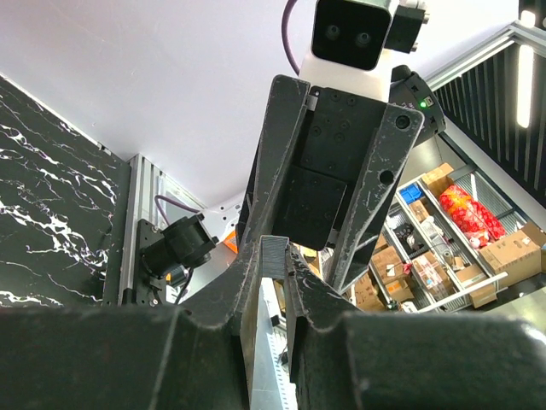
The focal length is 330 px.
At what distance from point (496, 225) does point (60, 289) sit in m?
4.163

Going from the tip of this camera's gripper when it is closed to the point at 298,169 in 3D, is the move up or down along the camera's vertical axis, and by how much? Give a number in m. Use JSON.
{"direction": "up", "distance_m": 0.043}

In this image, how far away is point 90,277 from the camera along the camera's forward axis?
20.06 inches

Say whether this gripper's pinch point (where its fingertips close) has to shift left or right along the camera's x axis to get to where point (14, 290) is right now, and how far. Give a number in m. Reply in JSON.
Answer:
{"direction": "left", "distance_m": 0.315}

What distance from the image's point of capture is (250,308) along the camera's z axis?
0.306ft

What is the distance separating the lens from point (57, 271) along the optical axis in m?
0.464

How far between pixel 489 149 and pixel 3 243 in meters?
4.718

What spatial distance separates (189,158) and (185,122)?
0.110 metres

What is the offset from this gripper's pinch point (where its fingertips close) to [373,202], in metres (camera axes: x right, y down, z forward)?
(0.054, -0.022, 0.024)

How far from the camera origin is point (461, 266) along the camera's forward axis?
11.612ft

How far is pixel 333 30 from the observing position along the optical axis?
0.625ft

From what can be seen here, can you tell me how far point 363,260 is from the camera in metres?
0.214

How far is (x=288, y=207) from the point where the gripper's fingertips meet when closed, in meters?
0.069

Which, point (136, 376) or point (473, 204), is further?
point (473, 204)

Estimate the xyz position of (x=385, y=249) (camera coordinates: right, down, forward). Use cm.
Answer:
(130.2, 48.9, 389.9)

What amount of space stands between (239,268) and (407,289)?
13.046ft

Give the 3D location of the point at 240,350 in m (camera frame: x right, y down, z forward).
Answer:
(-0.007, 0.030, 0.069)

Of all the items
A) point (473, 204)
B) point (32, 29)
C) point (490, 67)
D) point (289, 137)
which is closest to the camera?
point (289, 137)

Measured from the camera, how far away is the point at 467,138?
4202 millimetres

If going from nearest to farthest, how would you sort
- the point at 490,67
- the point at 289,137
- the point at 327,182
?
the point at 289,137 < the point at 327,182 < the point at 490,67

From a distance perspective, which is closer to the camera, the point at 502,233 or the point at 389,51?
the point at 389,51

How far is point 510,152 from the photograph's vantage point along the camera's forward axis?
12.340 feet

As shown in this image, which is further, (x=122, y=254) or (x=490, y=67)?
(x=490, y=67)

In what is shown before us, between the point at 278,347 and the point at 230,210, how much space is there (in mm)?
500

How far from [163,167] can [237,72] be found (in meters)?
0.323

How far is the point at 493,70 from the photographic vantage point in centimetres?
334.5

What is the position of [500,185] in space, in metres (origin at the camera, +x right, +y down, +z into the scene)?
(2.643, -0.261, 3.849)
